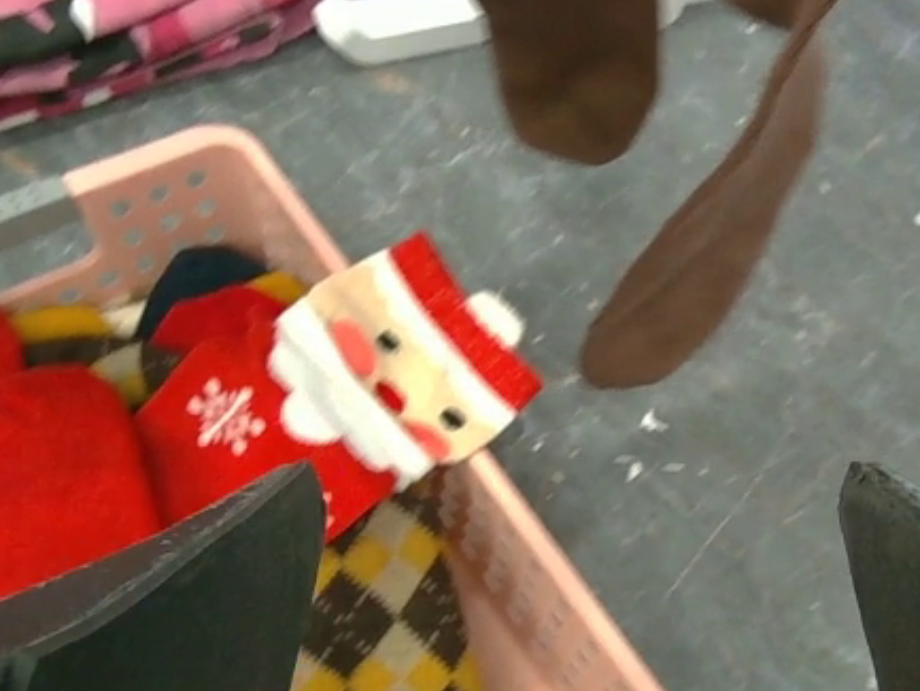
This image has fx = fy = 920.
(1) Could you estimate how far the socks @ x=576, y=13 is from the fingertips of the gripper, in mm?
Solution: Approximately 210 mm.
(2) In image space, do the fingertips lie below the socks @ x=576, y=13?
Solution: Yes.
